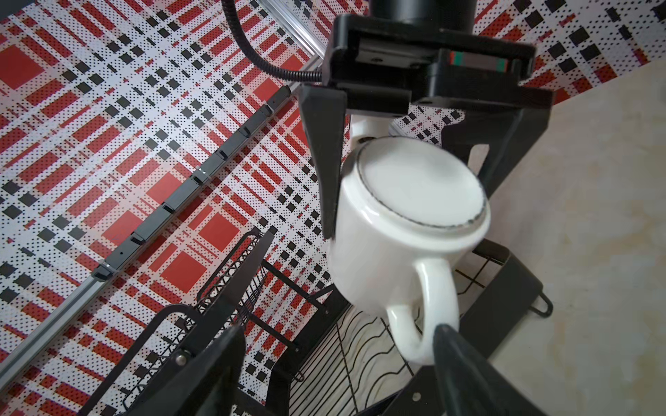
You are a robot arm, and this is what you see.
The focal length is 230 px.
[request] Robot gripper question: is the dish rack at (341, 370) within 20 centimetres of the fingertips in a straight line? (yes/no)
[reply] no
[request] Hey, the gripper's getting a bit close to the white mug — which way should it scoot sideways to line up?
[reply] right
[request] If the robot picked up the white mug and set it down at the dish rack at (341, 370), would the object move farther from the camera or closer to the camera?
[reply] farther
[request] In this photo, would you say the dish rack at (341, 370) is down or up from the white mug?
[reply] down
